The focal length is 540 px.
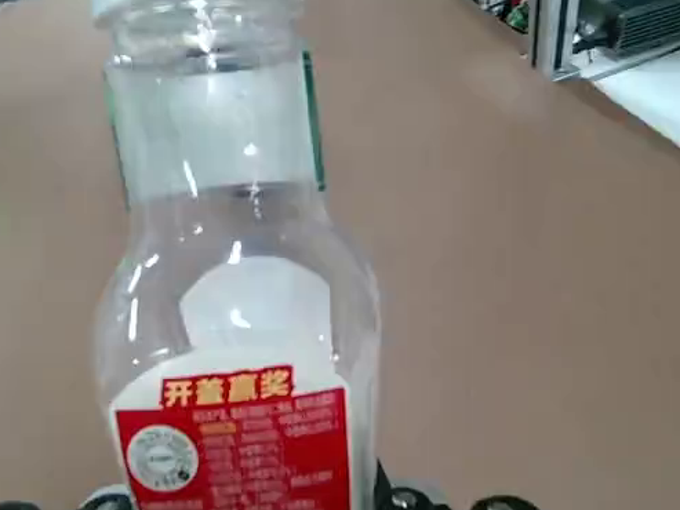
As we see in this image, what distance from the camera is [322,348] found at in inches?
3.65

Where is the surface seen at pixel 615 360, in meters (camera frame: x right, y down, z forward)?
(0.206, 0.079, 0.410)

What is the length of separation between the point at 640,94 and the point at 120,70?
66.6 centimetres

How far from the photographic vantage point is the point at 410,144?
2.085 feet

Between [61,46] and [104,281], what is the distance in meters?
0.78

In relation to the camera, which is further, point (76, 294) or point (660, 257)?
point (76, 294)

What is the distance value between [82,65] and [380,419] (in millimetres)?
937

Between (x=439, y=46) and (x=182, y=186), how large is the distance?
76.1cm

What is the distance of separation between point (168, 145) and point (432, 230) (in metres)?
0.46

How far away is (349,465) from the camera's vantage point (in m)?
0.10

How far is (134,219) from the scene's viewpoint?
97mm

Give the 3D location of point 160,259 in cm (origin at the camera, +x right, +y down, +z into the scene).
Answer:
(-3.3, 0.1, 9.6)

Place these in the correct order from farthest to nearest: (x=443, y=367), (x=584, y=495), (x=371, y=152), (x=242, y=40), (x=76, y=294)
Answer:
(x=371, y=152), (x=76, y=294), (x=443, y=367), (x=584, y=495), (x=242, y=40)

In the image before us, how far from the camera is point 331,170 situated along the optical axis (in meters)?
0.63

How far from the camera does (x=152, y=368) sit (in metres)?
0.09

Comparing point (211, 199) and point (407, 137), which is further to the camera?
point (407, 137)

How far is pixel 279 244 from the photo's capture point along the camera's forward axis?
0.327ft

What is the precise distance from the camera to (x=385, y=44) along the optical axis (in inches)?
31.95

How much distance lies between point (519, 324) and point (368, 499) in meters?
0.37

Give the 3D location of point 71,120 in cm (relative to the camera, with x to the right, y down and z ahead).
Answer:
(-44.4, -22.3, 85.6)

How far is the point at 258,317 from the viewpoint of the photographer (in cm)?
9.2

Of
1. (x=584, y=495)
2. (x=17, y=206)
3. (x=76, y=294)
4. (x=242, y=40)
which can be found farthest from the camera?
(x=17, y=206)

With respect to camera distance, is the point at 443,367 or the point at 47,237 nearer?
the point at 443,367
